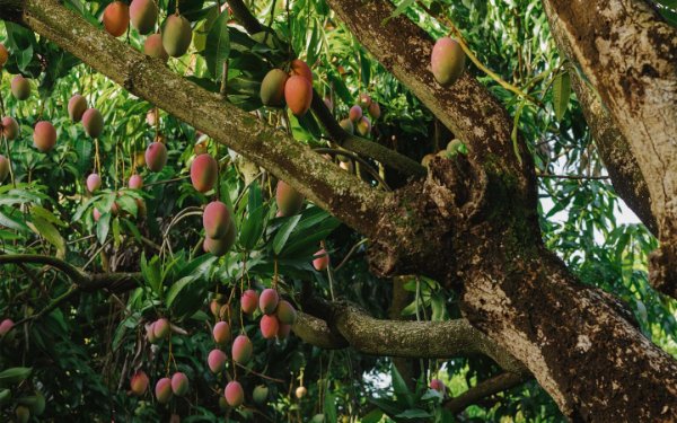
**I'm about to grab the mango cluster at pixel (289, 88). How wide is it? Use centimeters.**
Roughly 12 centimeters

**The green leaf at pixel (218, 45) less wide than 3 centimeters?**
No

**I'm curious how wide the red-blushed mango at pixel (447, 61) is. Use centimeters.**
Roughly 7 centimeters

